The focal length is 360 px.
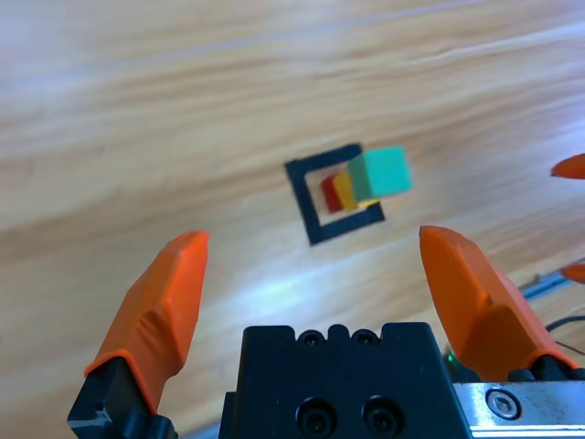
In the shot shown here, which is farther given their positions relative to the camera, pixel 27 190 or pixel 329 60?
pixel 329 60

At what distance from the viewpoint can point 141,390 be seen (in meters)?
0.08

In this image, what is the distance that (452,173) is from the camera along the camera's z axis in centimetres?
46.1

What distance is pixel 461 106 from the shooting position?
47.2 centimetres

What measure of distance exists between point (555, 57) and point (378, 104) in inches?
11.51

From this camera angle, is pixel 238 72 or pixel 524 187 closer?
pixel 238 72

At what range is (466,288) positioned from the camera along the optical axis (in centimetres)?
10.4

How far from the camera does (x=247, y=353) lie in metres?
0.07

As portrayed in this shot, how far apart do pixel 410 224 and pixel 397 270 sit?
59mm

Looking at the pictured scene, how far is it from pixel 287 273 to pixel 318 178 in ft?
0.38

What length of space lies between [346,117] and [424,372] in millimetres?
402

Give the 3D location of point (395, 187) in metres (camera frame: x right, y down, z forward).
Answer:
(0.099, -0.034, 0.345)

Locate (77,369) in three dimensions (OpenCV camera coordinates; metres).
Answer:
(-0.213, 0.147, 0.354)

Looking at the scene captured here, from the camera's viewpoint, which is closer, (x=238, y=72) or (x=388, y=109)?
(x=238, y=72)

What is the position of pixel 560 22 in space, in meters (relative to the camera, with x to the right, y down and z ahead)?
(0.392, -0.291, 0.519)

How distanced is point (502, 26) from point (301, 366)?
23.53 inches

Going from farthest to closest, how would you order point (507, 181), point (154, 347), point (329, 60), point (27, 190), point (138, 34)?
point (507, 181) → point (329, 60) → point (138, 34) → point (27, 190) → point (154, 347)

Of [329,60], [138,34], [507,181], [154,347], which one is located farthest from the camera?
[507,181]

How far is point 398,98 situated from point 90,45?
1.189 ft

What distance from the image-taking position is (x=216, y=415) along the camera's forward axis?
37.7 centimetres

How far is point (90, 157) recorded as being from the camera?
14.76 inches

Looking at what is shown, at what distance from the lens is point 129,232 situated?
37.6cm

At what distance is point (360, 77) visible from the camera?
0.45 metres
